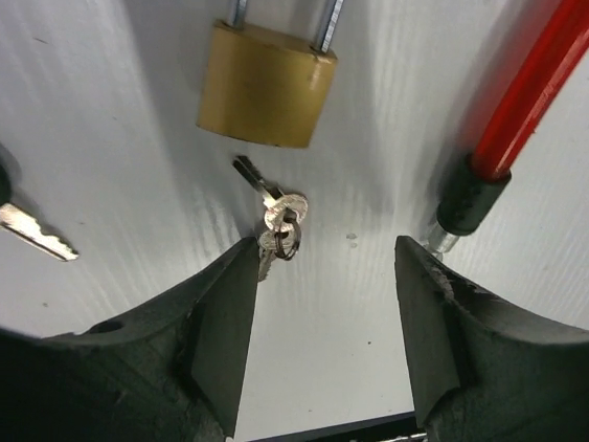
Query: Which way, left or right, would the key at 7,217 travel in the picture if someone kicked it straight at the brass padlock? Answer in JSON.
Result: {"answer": "right"}
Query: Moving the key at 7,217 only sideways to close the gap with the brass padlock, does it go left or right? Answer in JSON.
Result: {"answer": "right"}
